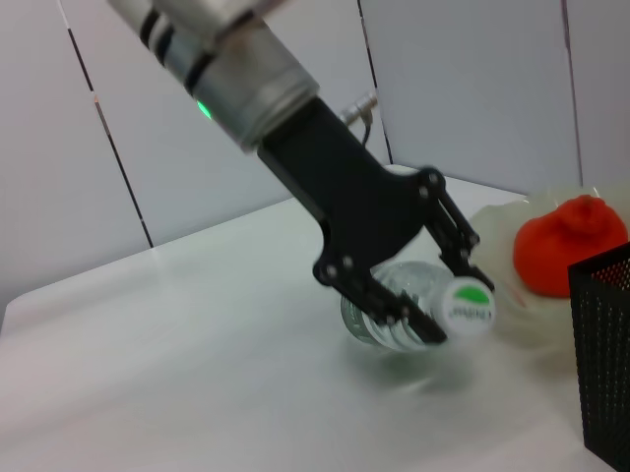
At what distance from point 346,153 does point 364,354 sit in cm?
20.2

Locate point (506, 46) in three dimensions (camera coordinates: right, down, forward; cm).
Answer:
(19.6, -20.3, 63.8)

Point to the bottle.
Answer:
(419, 282)

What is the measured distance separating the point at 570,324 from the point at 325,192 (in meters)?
0.231

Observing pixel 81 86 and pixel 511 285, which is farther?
pixel 81 86

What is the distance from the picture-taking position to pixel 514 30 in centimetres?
62.1

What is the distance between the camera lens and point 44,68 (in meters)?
0.740

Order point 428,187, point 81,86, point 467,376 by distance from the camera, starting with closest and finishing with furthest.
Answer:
point 428,187 < point 467,376 < point 81,86

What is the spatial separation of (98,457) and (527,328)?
0.320 meters

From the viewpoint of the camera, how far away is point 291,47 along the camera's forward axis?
2.832 ft

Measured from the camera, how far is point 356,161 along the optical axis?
316 millimetres

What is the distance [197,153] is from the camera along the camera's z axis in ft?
2.764

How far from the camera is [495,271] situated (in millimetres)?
490

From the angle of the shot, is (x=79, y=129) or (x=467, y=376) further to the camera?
(x=79, y=129)

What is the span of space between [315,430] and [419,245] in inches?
11.37

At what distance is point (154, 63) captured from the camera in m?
0.790

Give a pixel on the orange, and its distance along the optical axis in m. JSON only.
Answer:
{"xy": [573, 243], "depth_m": 0.449}

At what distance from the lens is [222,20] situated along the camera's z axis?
0.288 meters

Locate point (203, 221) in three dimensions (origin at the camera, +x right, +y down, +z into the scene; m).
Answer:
(-0.173, -0.023, 0.870)
